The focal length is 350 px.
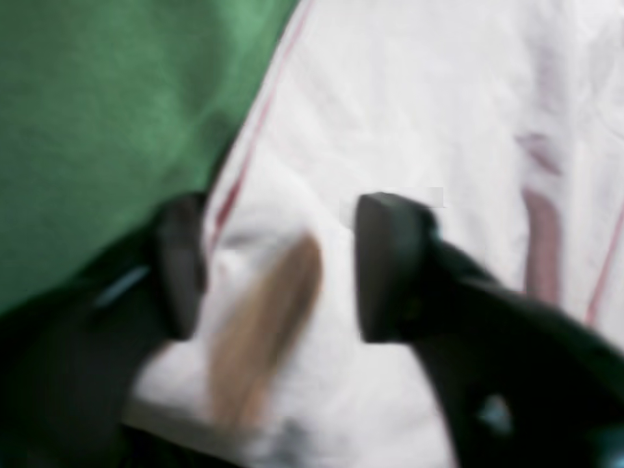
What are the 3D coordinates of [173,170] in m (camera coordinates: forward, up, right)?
(0.098, 0.018, -0.040)

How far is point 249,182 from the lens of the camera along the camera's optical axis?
0.112 m

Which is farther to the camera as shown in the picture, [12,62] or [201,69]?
[201,69]

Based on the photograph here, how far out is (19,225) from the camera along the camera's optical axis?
0.244ft

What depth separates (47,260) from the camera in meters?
0.079

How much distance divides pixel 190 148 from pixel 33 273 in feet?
0.169

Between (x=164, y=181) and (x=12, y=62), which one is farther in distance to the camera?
(x=164, y=181)

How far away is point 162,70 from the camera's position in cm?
9.0

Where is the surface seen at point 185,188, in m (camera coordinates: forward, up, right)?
(0.102, 0.013, -0.037)

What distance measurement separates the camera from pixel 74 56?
0.076m

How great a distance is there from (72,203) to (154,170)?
0.022 m

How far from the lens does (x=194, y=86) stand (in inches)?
3.84

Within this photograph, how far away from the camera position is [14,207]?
7.3cm

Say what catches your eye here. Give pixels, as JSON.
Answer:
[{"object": "t-shirt", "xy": [446, 130]}]

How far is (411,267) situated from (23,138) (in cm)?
9.1

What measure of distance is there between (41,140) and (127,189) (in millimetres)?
21

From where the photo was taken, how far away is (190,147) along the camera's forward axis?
0.101m
